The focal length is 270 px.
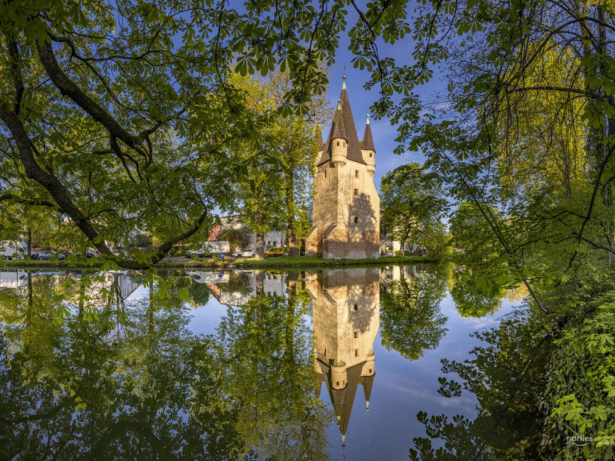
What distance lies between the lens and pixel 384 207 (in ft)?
124

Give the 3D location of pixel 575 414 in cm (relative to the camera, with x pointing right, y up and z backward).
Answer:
(204, -139, -201)

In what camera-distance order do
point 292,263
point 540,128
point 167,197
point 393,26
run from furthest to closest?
point 292,263
point 540,128
point 167,197
point 393,26

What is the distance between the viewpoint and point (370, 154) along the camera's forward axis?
31.2 metres

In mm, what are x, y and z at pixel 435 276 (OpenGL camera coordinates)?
(8939, -3219, -18688)

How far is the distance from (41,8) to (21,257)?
42322 millimetres

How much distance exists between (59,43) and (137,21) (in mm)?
1417

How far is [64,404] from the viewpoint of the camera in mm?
3741

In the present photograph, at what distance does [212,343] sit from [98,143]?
18.0 ft

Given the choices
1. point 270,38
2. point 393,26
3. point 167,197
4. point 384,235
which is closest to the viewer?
point 270,38

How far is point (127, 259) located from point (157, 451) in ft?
7.08

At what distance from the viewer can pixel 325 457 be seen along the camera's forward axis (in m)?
2.79

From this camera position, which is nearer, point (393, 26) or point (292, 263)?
point (393, 26)

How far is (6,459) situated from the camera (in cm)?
280

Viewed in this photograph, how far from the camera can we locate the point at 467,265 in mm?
5021

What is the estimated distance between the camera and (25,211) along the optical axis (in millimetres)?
4555

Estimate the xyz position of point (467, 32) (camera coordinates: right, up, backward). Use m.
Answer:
(2.09, 2.59, -3.51)

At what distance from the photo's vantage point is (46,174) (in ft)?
9.83

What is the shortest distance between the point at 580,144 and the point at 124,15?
34.6 feet

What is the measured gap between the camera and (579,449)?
7.25ft

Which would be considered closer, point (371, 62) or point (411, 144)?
point (371, 62)

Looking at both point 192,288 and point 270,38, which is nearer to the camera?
point 270,38

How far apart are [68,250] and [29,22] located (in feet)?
7.05
